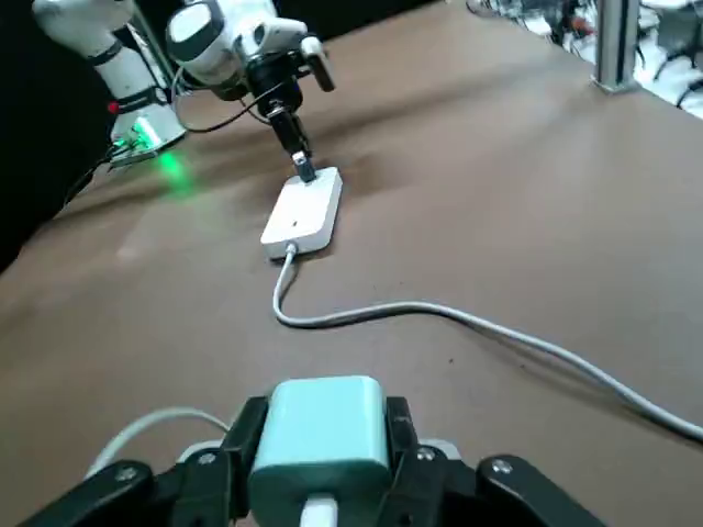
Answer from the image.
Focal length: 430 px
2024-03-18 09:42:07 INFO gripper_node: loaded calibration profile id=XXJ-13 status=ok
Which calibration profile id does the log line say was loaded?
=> XXJ-13
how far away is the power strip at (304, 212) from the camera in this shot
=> The depth is 57.1 cm.
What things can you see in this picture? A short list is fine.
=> Robot arm, white box, cables, teal block, black gripper, brown tabletop, metal post
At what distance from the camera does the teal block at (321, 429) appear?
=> Looks like 12.7 cm.
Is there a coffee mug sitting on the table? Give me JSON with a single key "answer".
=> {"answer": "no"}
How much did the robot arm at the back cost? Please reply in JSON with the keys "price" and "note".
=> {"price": null, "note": "The photo can't show what the arm cost."}
